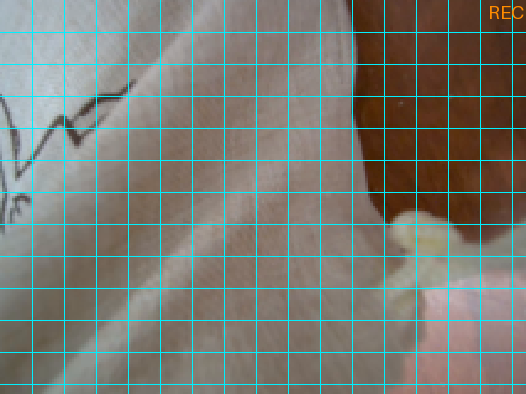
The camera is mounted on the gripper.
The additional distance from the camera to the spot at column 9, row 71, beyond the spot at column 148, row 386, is 2.3 cm.
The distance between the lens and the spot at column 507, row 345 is 9.4 cm.
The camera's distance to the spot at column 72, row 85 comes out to 8.2 cm.
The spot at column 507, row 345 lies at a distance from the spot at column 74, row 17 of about 19.7 cm.
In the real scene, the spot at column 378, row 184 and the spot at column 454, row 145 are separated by 2.5 cm, point to point.
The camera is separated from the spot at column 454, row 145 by 8.1 cm.
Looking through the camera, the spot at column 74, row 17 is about 8.1 cm away.
